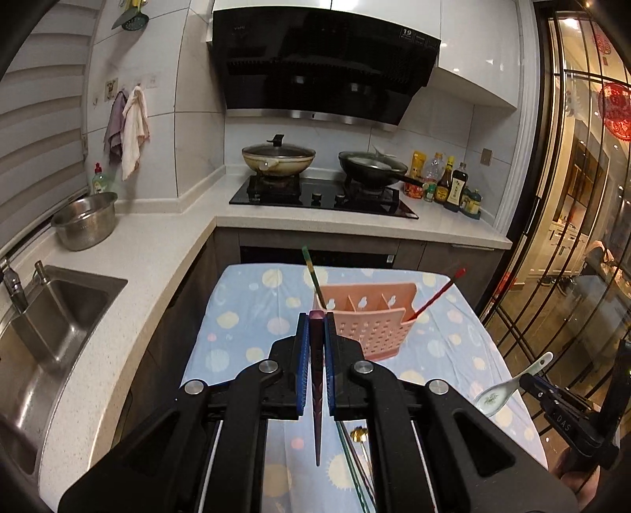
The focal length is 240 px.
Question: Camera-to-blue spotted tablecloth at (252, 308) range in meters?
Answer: 0.507 m

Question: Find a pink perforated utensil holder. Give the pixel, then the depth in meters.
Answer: (369, 328), 0.362 m

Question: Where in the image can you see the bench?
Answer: I can't spot any bench.

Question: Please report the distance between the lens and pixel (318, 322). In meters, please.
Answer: 0.118 m

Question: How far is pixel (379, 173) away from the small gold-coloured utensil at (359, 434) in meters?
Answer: 0.901 m

